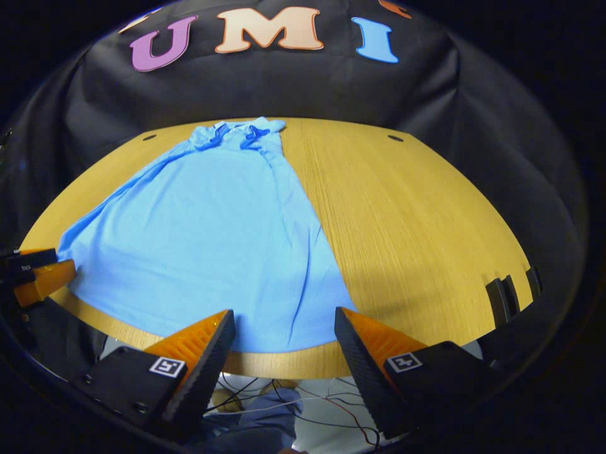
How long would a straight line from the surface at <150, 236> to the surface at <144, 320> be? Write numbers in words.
One hundred eighteen millimetres.

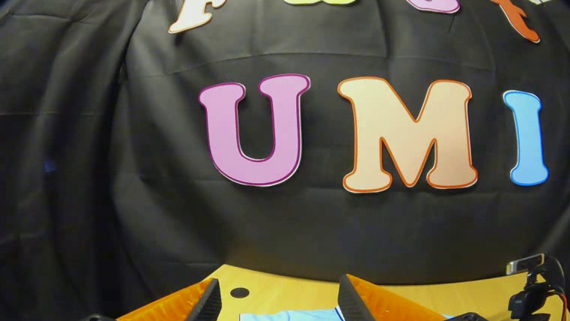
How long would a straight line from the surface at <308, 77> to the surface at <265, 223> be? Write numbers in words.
Four hundred thirty-six millimetres.

